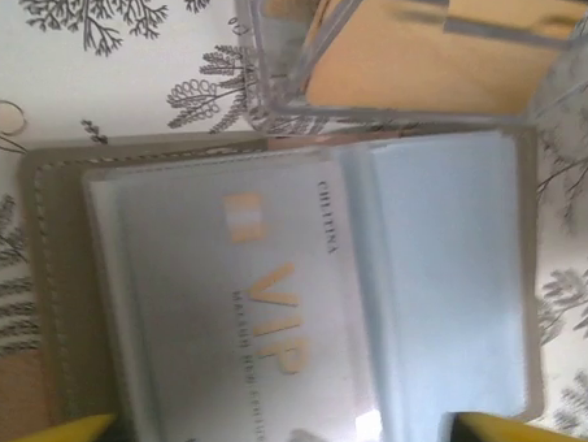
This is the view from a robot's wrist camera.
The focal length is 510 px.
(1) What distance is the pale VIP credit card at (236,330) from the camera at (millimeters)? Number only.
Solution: 117
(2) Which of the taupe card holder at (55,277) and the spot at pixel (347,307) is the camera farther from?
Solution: spot at pixel (347,307)
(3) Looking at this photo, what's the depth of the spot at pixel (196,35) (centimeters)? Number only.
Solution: 12.6
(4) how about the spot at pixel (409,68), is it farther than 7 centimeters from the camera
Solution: yes
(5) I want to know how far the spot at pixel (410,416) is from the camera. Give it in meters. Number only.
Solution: 0.143
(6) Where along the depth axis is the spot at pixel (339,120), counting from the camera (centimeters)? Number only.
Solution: 14.4
